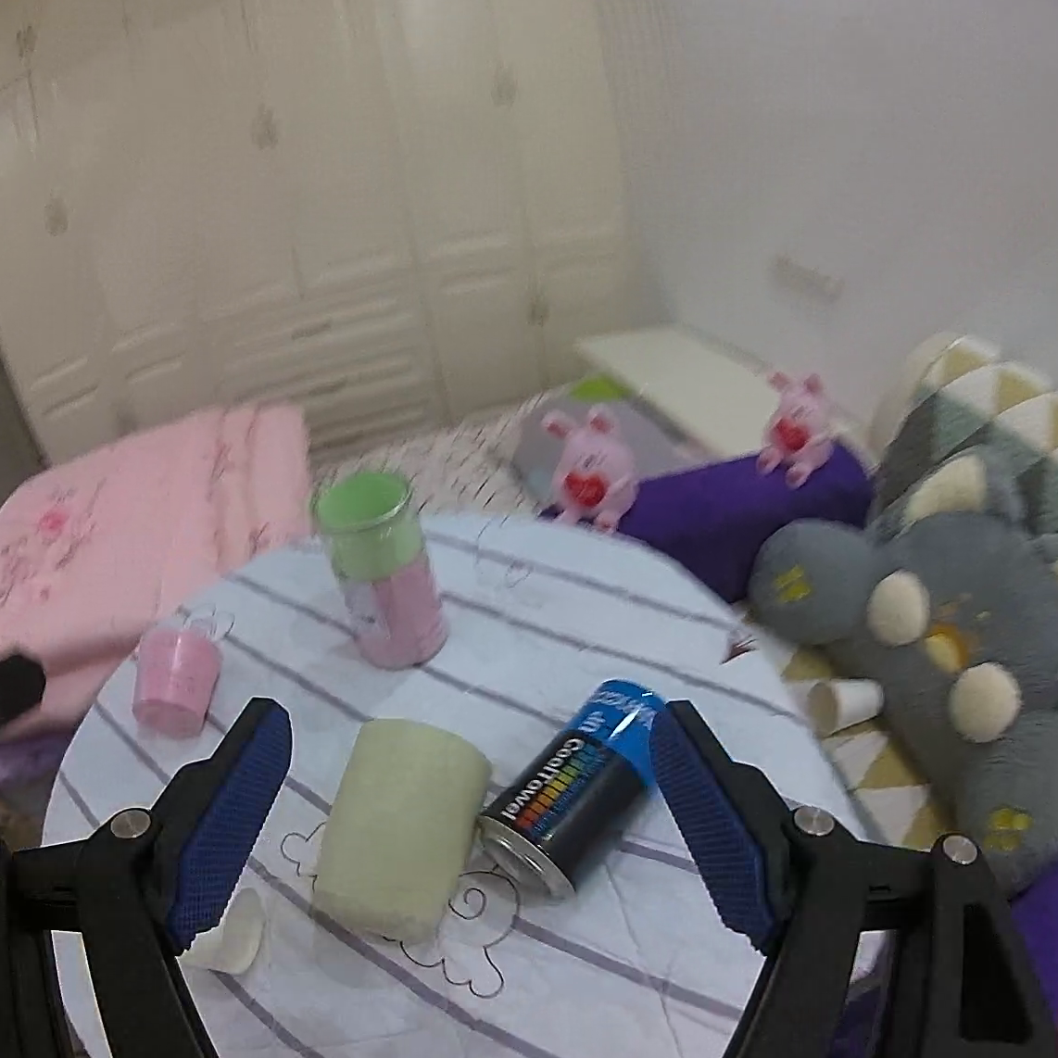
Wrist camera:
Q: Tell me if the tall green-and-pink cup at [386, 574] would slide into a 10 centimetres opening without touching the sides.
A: yes
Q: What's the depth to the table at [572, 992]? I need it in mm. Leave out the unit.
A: 215
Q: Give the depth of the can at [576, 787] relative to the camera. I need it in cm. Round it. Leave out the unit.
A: 25
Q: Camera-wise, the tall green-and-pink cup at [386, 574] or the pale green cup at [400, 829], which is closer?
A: pale green cup
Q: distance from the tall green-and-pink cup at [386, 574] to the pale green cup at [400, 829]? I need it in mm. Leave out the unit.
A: 166
